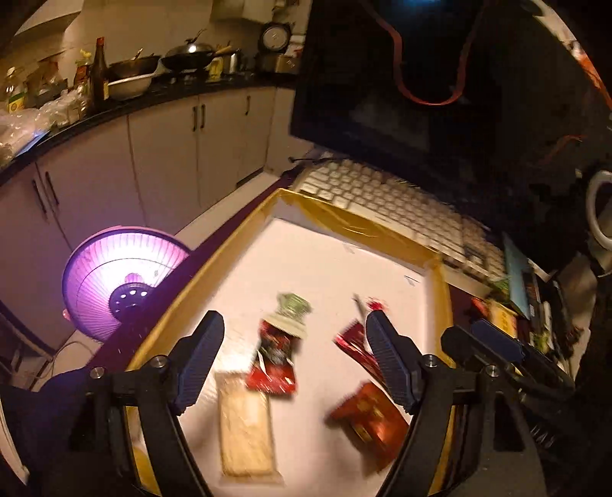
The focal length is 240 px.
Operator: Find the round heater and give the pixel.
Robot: <122, 275>
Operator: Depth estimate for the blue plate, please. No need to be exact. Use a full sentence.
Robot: I don't see any blue plate in this image.
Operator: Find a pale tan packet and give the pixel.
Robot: <245, 424>
